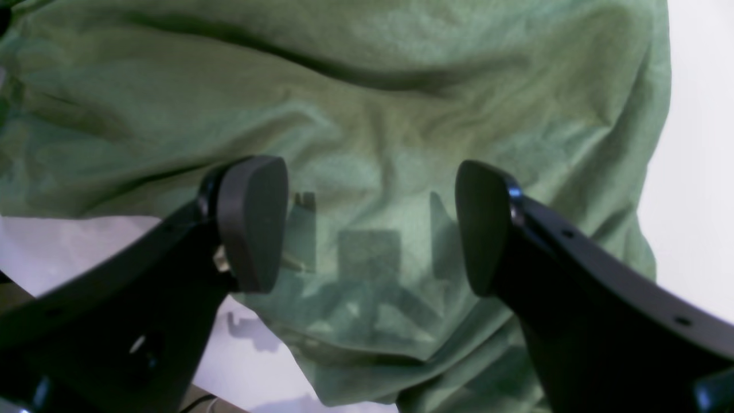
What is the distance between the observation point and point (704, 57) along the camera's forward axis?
165mm

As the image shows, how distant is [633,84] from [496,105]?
0.253 ft

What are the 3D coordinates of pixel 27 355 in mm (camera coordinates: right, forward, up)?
(-44, 40, -19)

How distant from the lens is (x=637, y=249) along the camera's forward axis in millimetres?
176

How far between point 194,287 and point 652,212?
0.226 metres

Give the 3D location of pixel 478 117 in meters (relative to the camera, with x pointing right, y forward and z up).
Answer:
(0.056, 0.161, 0.046)

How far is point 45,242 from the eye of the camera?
0.749 ft

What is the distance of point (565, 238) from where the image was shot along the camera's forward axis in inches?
2.67

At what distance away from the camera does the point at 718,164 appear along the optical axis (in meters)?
0.169

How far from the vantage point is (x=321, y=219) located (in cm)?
17.9

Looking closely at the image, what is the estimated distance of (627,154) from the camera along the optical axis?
16.9 cm

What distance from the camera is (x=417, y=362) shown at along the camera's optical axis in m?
0.198

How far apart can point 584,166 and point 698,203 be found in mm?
67

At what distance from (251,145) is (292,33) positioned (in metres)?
0.070

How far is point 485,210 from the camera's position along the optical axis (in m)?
0.089

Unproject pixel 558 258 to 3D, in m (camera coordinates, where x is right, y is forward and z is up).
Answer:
(0.039, 0.065, -0.011)

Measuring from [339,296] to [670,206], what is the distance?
0.648 feet

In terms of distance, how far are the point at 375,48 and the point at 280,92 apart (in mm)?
60
